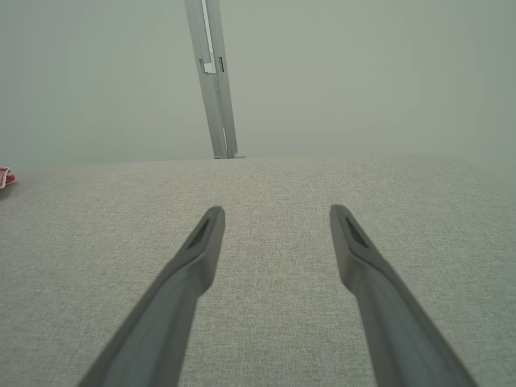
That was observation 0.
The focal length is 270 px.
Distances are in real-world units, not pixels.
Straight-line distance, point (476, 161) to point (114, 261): 92cm.
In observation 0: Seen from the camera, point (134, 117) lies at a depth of 71cm.
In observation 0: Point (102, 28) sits 60cm from the camera.
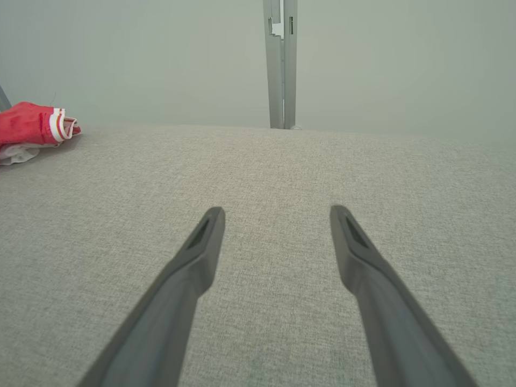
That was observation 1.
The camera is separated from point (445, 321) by 16cm.
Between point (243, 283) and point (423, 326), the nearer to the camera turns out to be point (423, 326).
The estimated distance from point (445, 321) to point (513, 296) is 6cm.
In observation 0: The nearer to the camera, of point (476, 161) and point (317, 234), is point (317, 234).
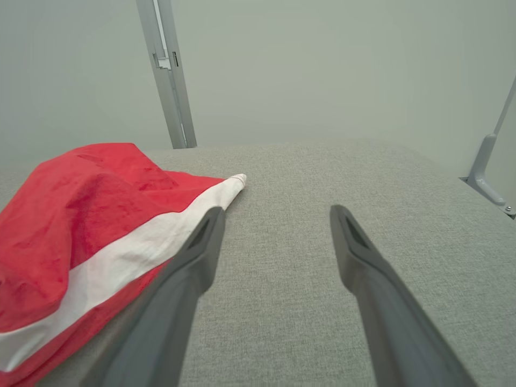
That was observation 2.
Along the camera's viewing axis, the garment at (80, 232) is 20cm out.
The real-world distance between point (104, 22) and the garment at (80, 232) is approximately 61cm.
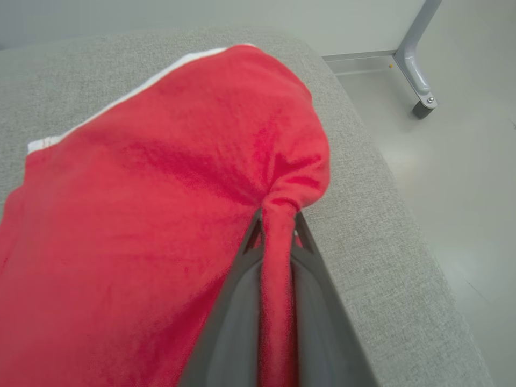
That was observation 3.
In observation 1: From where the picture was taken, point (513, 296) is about 17cm away.
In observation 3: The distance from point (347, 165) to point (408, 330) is 13cm.
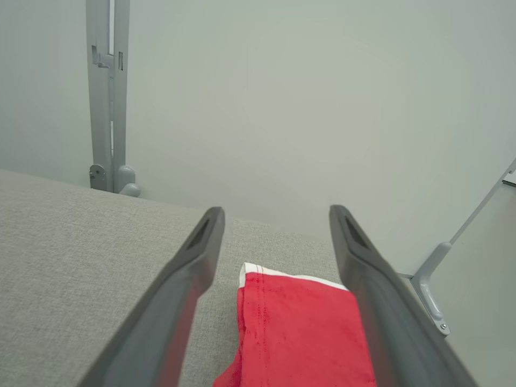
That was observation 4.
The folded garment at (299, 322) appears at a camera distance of 21cm.
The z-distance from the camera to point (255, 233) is 38cm.
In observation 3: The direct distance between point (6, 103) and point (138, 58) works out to 11cm.
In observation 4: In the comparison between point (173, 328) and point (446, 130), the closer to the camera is point (173, 328).
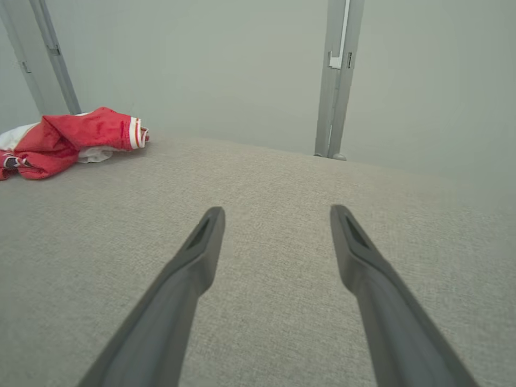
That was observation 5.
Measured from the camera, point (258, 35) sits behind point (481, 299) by 43cm.
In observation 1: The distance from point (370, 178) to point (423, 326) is 24cm.
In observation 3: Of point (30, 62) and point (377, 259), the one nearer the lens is point (377, 259).
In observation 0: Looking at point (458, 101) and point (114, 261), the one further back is point (458, 101).
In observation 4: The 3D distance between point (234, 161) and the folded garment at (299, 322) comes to 47cm.
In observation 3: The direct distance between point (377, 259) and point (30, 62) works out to 32cm.
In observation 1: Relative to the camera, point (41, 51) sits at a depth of 74cm.
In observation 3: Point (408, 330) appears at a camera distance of 17cm.
